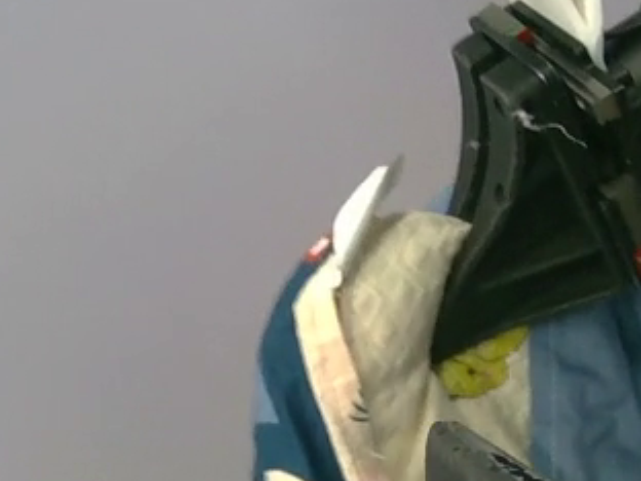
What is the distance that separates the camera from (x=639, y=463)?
31.4cm

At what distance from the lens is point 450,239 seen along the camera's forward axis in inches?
11.87

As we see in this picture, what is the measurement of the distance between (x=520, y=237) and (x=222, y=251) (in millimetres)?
489

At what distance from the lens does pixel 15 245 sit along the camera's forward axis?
2.135 ft

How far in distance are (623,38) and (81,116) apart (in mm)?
521

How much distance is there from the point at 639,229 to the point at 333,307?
0.108m

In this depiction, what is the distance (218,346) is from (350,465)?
487mm

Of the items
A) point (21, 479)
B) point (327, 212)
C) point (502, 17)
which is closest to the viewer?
point (502, 17)

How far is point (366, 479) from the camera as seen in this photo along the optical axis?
269mm

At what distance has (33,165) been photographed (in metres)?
0.666

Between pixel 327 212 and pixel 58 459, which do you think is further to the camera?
pixel 327 212

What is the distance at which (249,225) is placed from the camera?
779 millimetres

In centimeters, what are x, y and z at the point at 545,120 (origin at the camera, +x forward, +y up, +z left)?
(26.3, 3.7, -7.0)

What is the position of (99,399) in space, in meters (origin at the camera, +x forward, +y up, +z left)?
(0.676, -0.139, 0.193)

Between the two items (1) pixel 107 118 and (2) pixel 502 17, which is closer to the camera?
(2) pixel 502 17

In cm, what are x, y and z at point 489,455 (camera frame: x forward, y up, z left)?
(12.2, -3.3, -2.6)

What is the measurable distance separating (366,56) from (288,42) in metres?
0.099

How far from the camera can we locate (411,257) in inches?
11.60

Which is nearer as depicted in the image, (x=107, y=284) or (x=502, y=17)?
(x=502, y=17)

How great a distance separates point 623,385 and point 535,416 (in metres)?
0.039

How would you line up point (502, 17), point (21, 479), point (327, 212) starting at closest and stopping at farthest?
point (502, 17), point (21, 479), point (327, 212)

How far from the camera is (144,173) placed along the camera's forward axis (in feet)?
2.369

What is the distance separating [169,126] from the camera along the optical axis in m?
0.742
